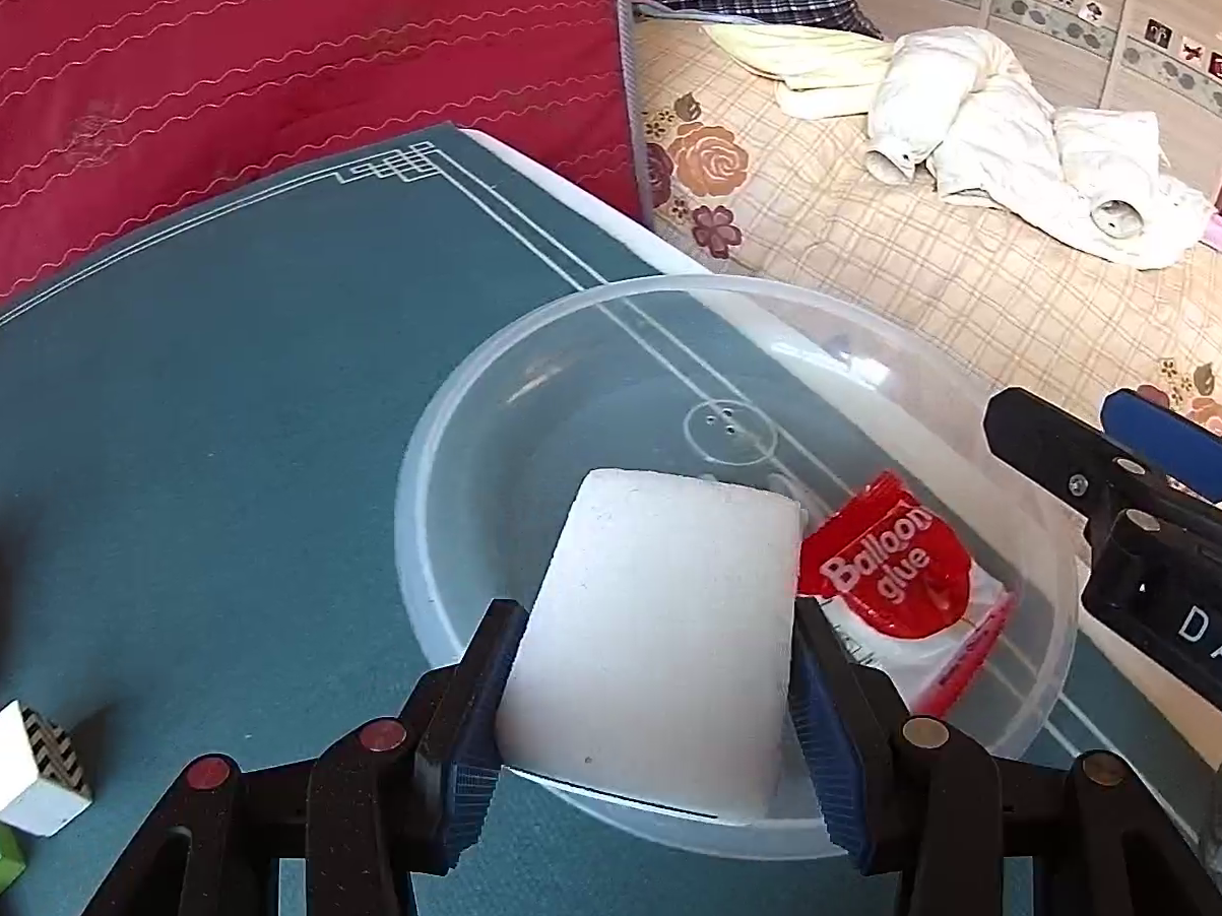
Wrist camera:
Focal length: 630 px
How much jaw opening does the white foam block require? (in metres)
0.043 meters
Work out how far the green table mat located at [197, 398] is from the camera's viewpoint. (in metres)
0.233 meters
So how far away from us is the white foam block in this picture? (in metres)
0.099 meters
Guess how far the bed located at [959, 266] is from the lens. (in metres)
0.792 meters
